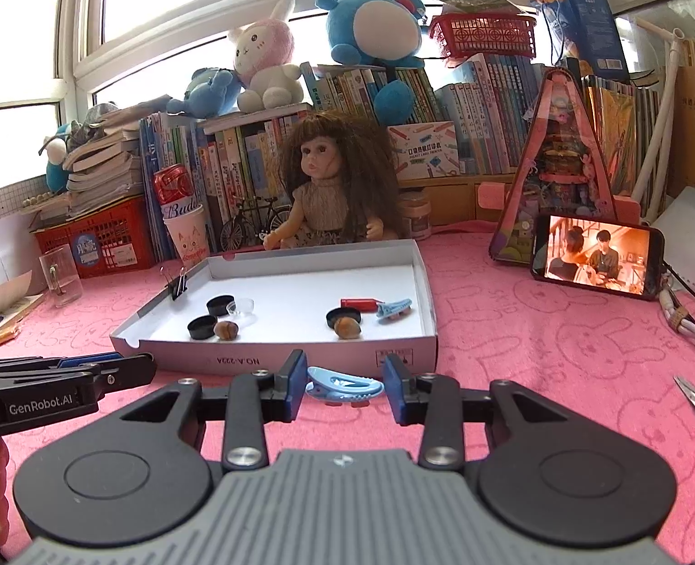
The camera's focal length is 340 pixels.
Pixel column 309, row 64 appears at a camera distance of 21 inches.
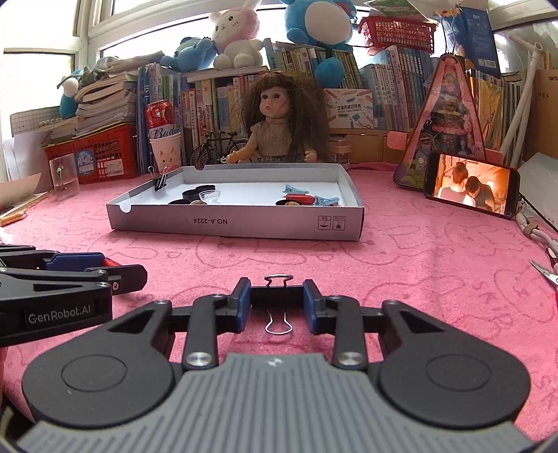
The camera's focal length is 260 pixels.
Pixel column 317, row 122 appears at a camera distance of 19 inches.
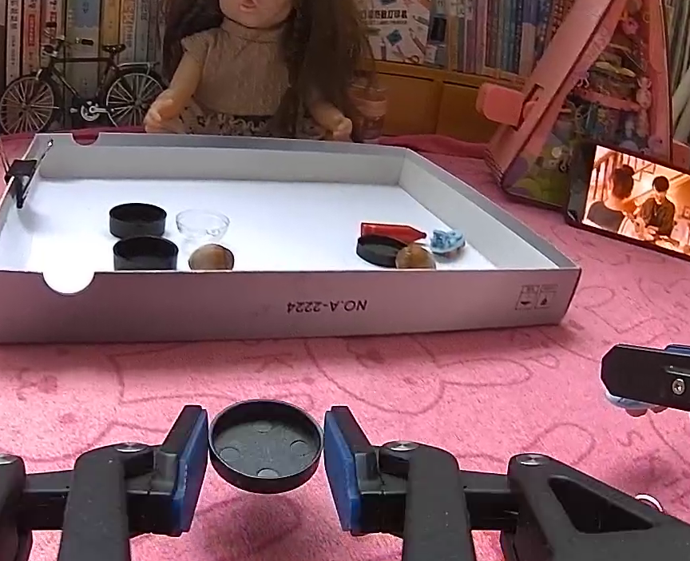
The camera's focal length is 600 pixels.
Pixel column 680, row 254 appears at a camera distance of 20 inches.
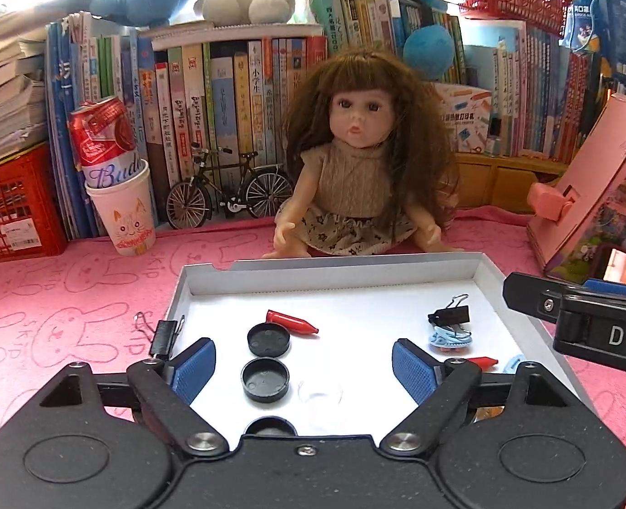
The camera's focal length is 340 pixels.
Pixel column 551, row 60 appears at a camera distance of 16 inches.
